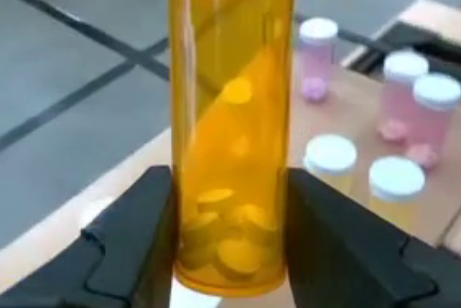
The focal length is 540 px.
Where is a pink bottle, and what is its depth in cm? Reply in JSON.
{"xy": [405, 65], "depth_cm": 33.7}
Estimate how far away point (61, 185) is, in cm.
171.4
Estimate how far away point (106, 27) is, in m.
2.428
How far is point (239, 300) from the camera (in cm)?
28.6
